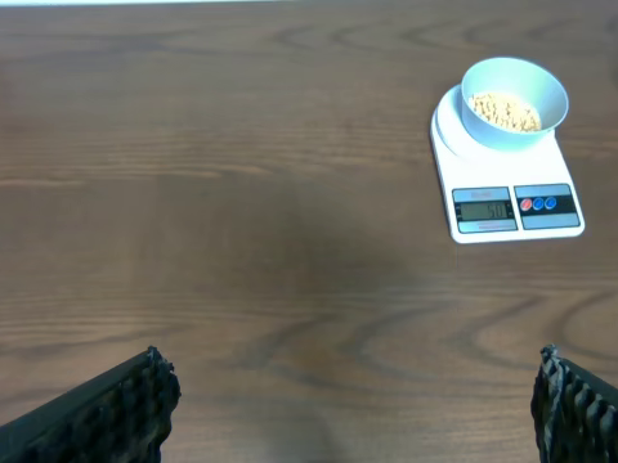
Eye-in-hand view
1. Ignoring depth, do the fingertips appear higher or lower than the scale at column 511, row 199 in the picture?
lower
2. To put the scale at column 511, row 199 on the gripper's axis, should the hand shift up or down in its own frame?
down
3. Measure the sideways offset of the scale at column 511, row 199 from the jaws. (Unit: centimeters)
17.4 cm right
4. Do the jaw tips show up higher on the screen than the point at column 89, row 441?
yes
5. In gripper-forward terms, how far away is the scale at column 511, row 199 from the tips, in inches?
~14.7 in
